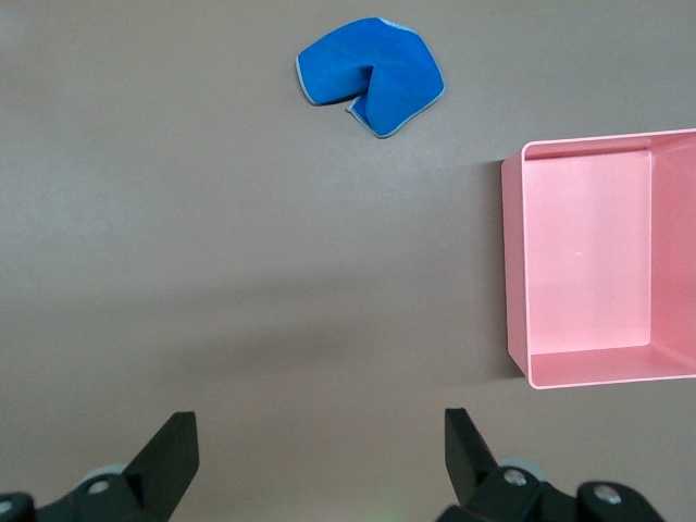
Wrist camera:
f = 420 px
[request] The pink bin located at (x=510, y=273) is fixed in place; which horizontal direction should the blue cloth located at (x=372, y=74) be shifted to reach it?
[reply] right
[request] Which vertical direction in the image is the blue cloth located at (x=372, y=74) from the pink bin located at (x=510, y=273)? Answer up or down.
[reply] up
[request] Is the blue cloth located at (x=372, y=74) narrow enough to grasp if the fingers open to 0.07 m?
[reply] no
